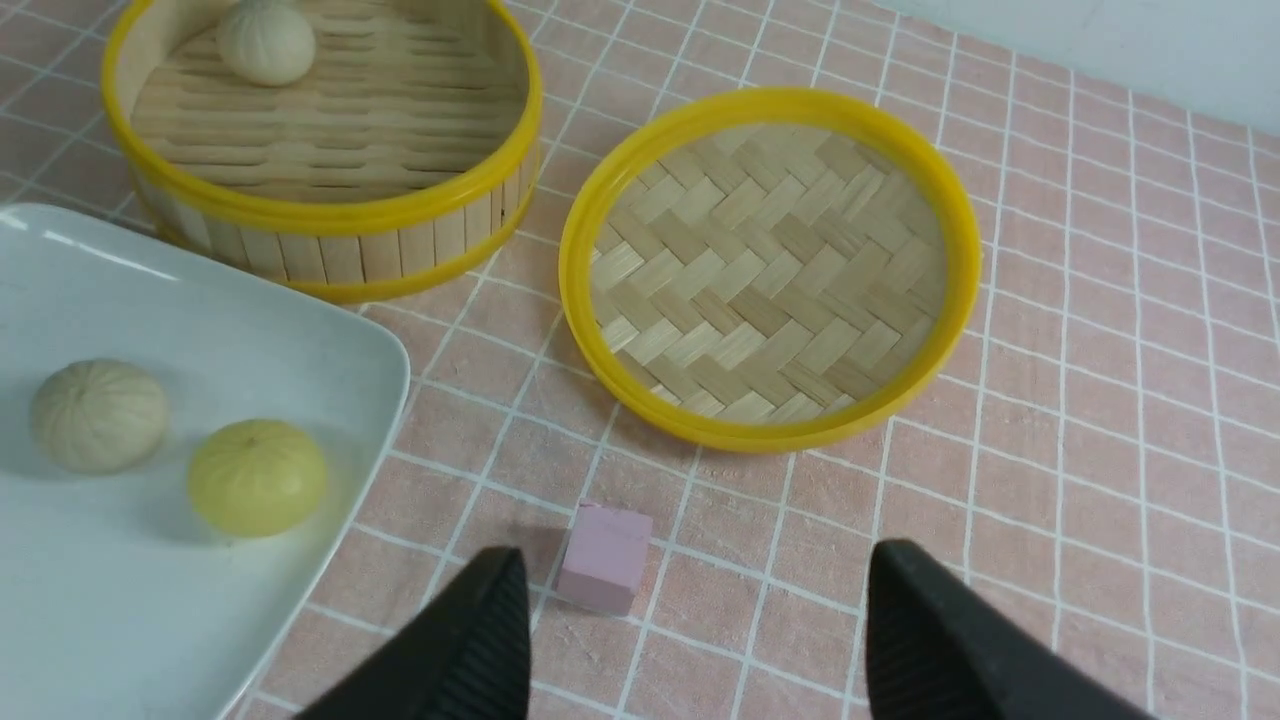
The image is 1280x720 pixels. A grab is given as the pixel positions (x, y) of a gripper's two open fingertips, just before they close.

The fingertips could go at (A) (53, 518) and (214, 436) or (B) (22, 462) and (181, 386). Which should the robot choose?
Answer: B

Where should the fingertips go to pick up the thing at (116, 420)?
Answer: [[21, 475], [191, 390]]

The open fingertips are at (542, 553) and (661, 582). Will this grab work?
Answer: Yes

